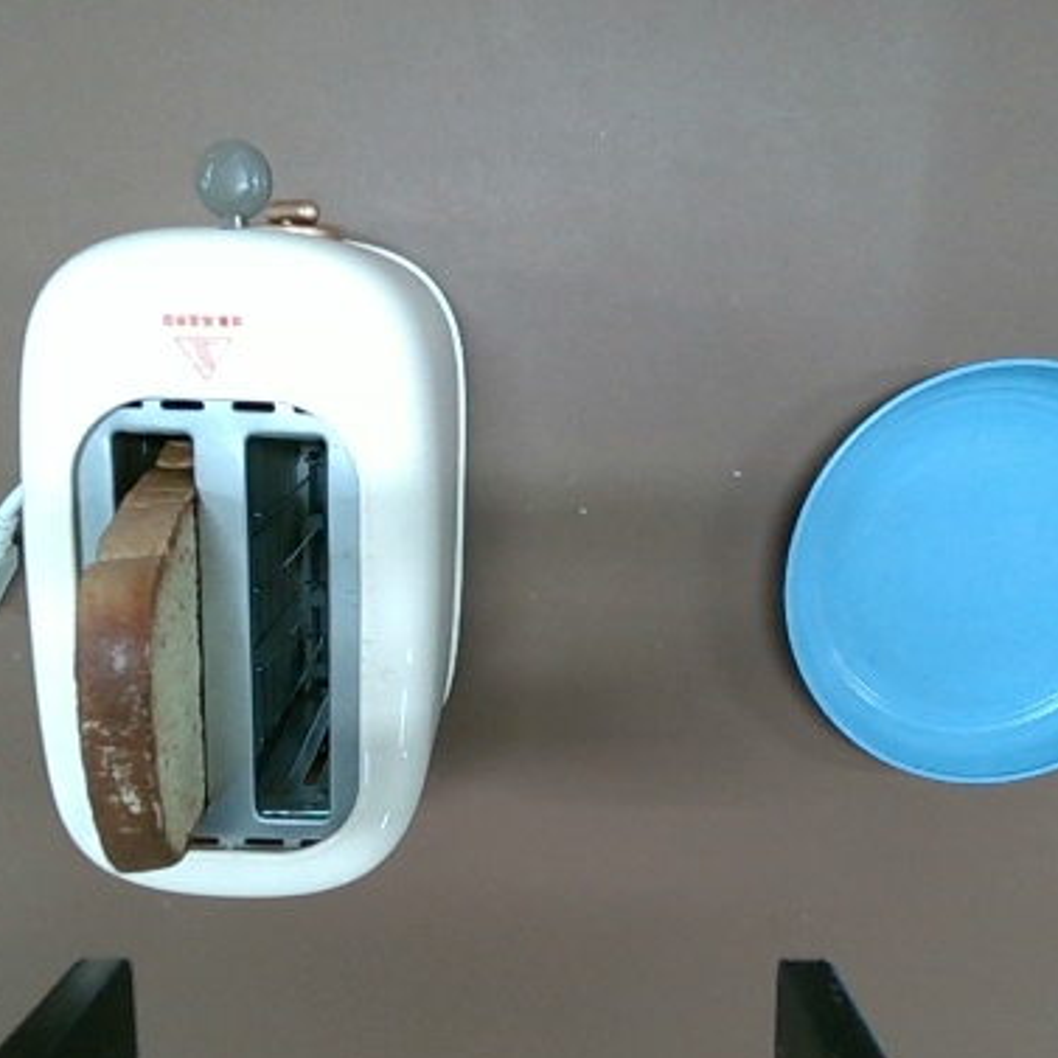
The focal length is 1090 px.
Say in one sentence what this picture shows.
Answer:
A white two-slot toaster with a slice of bread in it sits on a brown surface, with a blue plate off to the right.
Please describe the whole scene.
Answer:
Seen from above, a white toaster stands on the left of a plain brown surface, with a slice of bread sticking out of its left slot. A blue plate is on the right, partly cut off by the edge of the photo. Two dark gripper fingers show at the bottom.
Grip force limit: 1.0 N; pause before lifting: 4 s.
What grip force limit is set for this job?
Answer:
The grip force limit is set to 1.0 N.
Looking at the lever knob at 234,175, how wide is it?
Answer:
roughly 25 mm
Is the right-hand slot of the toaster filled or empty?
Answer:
It is empty.
